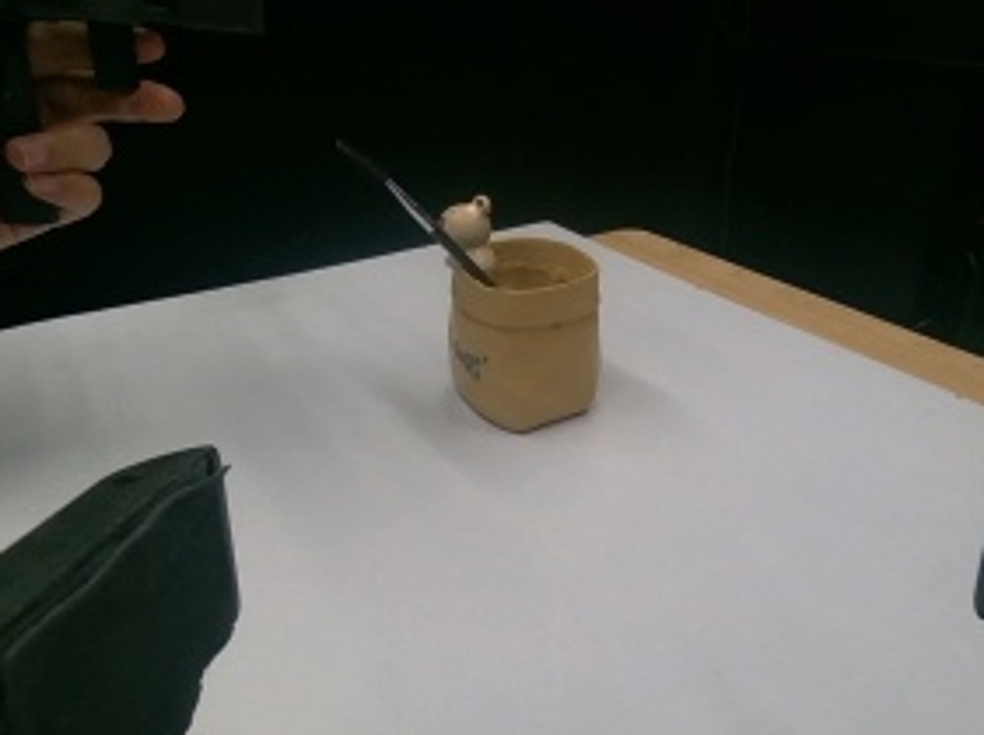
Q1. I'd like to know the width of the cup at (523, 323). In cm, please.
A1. 7.4 cm

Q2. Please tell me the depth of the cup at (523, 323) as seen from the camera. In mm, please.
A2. 354 mm

